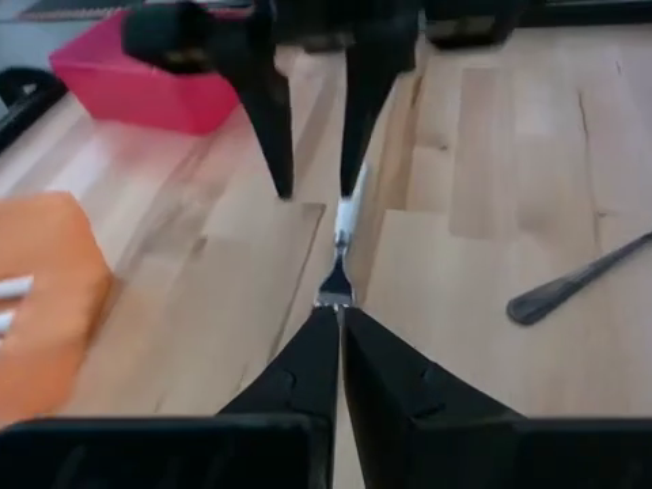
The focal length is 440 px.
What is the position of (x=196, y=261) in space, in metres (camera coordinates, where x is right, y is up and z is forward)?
(-0.092, -0.012, 0.305)

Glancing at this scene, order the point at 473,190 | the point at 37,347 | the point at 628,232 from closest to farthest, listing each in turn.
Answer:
the point at 37,347 → the point at 628,232 → the point at 473,190

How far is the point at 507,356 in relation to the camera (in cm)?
23.6

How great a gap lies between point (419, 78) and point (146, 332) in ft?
1.09

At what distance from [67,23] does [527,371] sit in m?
3.81

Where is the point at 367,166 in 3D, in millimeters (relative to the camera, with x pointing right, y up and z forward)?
(32, 61, 350)

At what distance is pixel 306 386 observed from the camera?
2.57 inches

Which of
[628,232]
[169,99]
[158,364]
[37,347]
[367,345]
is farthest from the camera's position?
[169,99]

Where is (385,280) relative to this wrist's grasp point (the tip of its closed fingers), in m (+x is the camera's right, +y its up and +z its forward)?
(0.033, -0.002, 0.167)

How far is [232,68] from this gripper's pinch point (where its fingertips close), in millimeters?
152

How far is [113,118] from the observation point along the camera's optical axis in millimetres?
443

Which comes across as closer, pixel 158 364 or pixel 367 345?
pixel 367 345

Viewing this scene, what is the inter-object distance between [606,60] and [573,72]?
0.04 metres

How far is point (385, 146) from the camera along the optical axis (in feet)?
1.19

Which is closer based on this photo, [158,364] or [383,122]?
[158,364]

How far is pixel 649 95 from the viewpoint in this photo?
1.205 ft

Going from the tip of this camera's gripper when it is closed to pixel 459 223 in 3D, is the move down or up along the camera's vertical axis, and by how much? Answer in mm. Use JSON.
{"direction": "up", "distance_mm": 34}

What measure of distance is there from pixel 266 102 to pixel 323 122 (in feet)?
0.60

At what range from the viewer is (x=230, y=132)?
0.41 metres

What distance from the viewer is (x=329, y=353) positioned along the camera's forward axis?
0.255 ft

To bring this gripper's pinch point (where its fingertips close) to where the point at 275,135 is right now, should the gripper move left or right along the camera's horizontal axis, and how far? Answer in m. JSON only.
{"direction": "left", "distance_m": 0.030}

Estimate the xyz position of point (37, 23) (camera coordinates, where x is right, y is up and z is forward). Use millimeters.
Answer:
(-2139, 1638, 3112)

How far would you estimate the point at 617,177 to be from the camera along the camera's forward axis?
31.2 cm

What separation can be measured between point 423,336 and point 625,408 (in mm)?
97

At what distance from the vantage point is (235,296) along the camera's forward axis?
11.06 inches

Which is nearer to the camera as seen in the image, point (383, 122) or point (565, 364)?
point (565, 364)

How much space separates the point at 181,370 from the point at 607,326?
235 millimetres
